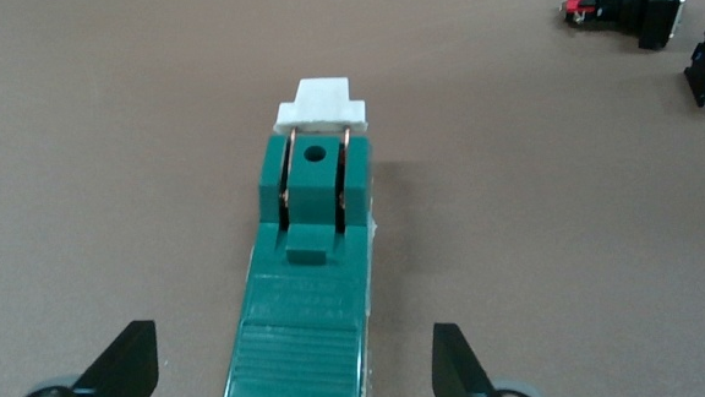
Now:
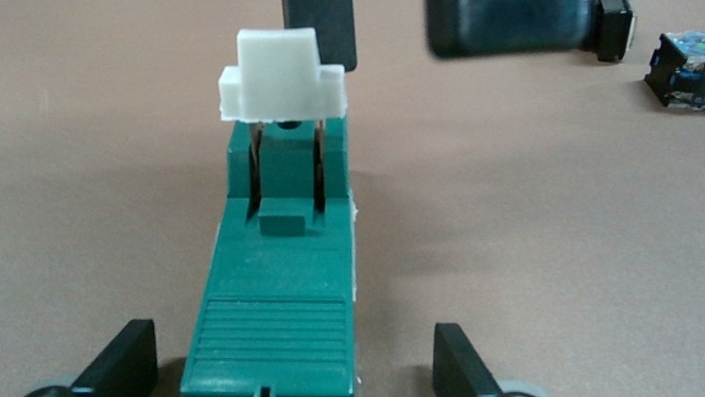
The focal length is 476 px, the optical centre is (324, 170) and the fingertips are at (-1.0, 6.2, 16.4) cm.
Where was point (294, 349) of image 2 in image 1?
[312, 372]
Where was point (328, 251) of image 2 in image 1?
[345, 281]
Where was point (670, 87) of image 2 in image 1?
out of view
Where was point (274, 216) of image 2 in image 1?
[300, 250]
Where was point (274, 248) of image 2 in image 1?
[299, 276]
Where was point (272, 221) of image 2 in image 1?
[297, 253]
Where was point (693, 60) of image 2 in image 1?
out of view
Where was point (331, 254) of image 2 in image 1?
[347, 284]
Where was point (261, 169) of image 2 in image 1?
[289, 201]
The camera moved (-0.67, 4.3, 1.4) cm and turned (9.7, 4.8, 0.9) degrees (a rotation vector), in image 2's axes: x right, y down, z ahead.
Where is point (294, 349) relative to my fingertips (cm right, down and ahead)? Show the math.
Match in image 1: (312, 372)
Lens distortion: small
Corrected for the turn = (312, 372) rotated by (-9.7, -4.8, -0.9) degrees = (273, 478)
Parallax in y = 478 − 349 = 129 px
Pixels from centre = 478 − 170 = 308 px
Depth = (focal length × move down − pixels from centre × move ahead) ÷ parallax = (476 × 4.3 − 308 × 1.4) ÷ 129 = (2046.8 − 431.2) ÷ 129 = 1615.6 ÷ 129 = 12.5 cm
Right of the camera = (x − centre x) × depth ÷ focal length = (294 − 324) × 12.5 ÷ 476 = -0.8 cm
Down from the camera = (y − centre y) × depth ÷ focal length = (349 − 170) × 12.5 ÷ 476 = 4.7 cm
Offset = (right, down, depth) − fingertips = (-0.8, 4.7, 12.5) − (-1.0, 6.2, 16.4) = (0.2, -1.5, -3.9) cm
Between the fingers? maybe
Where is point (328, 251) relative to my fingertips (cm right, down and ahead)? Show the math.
Match in image 1: (345, 281)
Lens distortion: small
Corrected for the turn = (345, 281) rotated by (-9.7, -4.8, -0.9) degrees = (308, 370)
Parallax in y = 370 − 251 = 119 px
Pixels from centre = 370 − 170 = 200 px
Depth = (focal length × move down − pixels from centre × move ahead) ÷ parallax = (476 × 4.3 − 200 × 1.4) ÷ 119 = (2046.8 − 280) ÷ 119 = 1766.8 ÷ 119 = 14.8 cm
Right of the camera = (x − centre x) × depth ÷ focal length = (328 − 324) × 14.8 ÷ 476 = 0.1 cm
Down from the camera = (y − centre y) × depth ÷ focal length = (251 − 170) × 14.8 ÷ 476 = 2.5 cm
Offset = (right, down, depth) − fingertips = (0.1, 2.5, 14.8) − (-1.0, 6.2, 16.4) = (1.1, -3.7, -1.6) cm
Between the fingers? no
